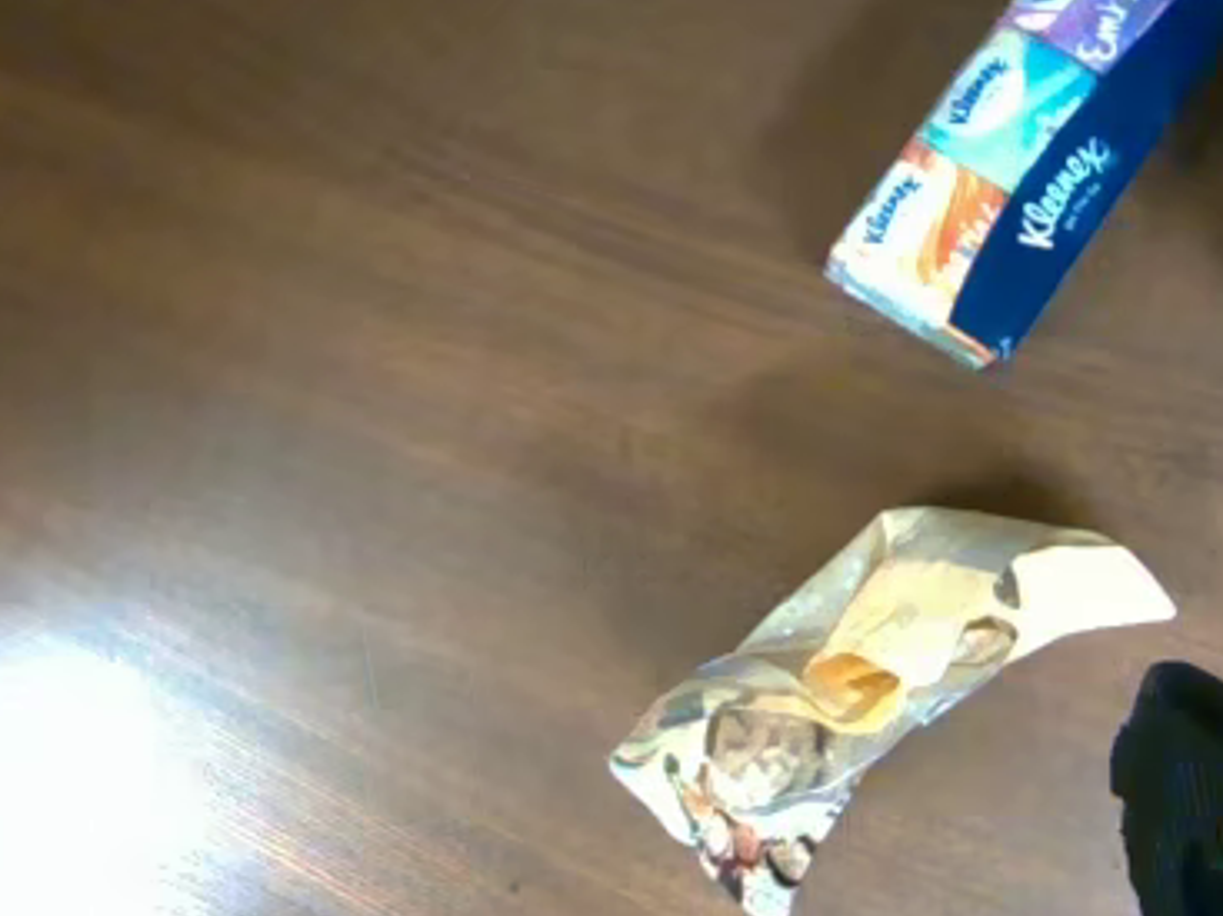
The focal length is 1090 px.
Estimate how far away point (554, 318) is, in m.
0.468
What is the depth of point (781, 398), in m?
0.447
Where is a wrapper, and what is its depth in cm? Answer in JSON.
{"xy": [958, 587], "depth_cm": 36.4}
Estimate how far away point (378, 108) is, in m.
0.495
